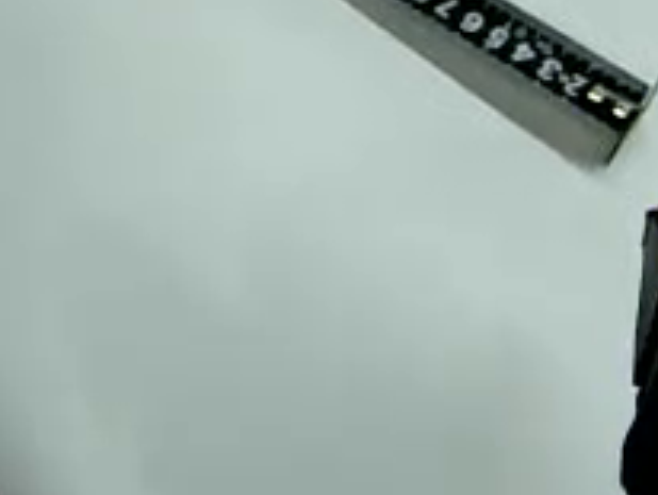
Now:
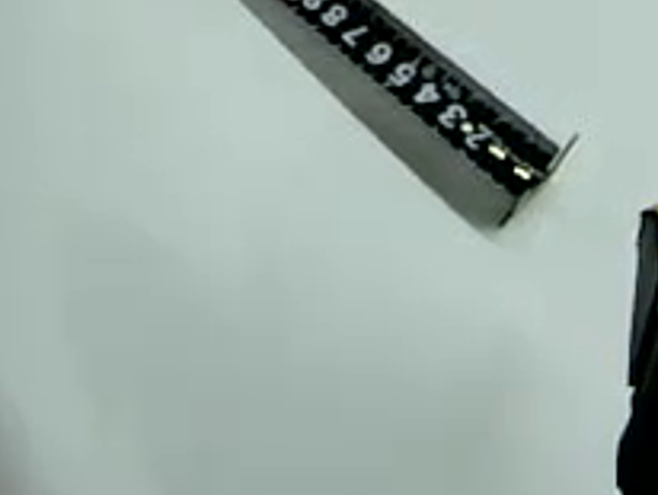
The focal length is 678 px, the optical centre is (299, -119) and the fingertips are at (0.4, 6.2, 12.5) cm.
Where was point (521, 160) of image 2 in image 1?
[618, 101]
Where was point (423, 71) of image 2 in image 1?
[515, 33]
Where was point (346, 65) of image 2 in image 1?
[442, 34]
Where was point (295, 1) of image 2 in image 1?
out of view
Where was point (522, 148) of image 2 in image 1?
[618, 90]
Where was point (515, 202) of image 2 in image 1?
[620, 137]
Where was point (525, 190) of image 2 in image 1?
[626, 125]
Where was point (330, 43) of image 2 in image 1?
[425, 16]
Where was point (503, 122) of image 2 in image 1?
[595, 70]
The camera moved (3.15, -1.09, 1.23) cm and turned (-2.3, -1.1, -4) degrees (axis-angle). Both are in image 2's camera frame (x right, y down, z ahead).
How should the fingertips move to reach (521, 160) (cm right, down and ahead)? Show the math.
Match in image 1: (618, 101)
Lens distortion: too large to triangulate
Estimated depth ≈ 16.1 cm
Right of the camera ≈ 5.8 cm
Down from the camera ≈ 7.4 cm
Offset = (right, down, depth) - fingertips = (5.8, 7.4, 16.1) - (0.4, 6.2, 12.5) = (5.4, 1.2, 3.6) cm
Would closing now pinch that exact spot? no
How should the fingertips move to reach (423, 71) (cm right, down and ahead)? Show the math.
Match in image 1: (515, 33)
Lens distortion: too large to triangulate
Estimated depth ≈ 18.7 cm
Right of the camera ≈ 3.6 cm
Down from the camera ≈ 5.5 cm
Offset = (right, down, depth) - fingertips = (3.6, 5.5, 18.7) - (0.4, 6.2, 12.5) = (3.2, -0.7, 6.2) cm
Would closing now pinch that exact spot? no
